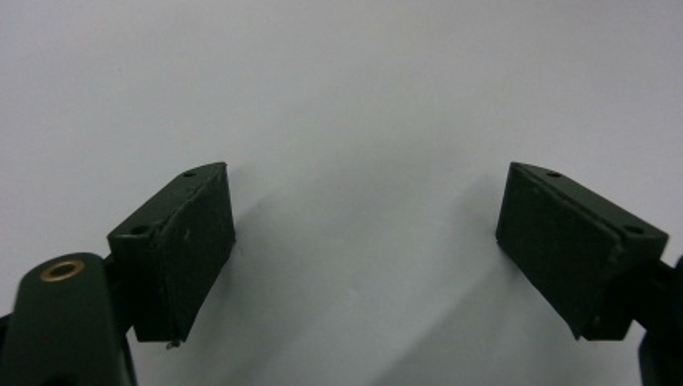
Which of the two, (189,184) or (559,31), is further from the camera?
(559,31)

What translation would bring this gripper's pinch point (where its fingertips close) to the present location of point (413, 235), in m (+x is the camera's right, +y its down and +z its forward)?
(0.017, 0.014, 0.021)

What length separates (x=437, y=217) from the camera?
13.5 centimetres

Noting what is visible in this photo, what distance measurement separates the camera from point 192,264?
0.08 metres

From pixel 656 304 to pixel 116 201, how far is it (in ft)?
0.54

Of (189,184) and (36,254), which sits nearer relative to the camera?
(189,184)

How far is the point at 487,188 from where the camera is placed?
13.8 cm

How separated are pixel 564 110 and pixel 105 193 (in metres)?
0.19

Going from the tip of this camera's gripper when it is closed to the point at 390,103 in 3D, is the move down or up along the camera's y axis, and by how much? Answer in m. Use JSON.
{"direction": "up", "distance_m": 0.040}

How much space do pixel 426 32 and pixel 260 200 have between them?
106 millimetres

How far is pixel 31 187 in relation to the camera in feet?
0.45

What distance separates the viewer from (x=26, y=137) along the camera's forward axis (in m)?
0.15

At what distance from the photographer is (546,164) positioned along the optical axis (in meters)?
0.14

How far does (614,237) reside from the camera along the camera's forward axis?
60 mm

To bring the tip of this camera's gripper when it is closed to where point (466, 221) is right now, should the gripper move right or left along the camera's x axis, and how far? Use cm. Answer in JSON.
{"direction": "right", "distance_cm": 3.8}

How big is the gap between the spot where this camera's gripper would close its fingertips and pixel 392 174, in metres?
0.03

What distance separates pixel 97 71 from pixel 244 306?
125 mm

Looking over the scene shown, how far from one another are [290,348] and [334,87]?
4.13 inches

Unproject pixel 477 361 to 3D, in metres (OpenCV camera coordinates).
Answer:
(0.046, 0.057, 0.118)

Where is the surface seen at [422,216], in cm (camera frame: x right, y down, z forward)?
(3.1, 0.9, 13.5)

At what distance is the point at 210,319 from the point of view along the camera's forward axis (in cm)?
12.3

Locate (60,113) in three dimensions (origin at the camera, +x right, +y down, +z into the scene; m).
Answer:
(-0.121, -0.035, 0.149)

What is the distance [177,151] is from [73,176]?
0.04 metres

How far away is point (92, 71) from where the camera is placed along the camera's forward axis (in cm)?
15.6

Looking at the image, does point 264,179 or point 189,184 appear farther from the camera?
point 264,179
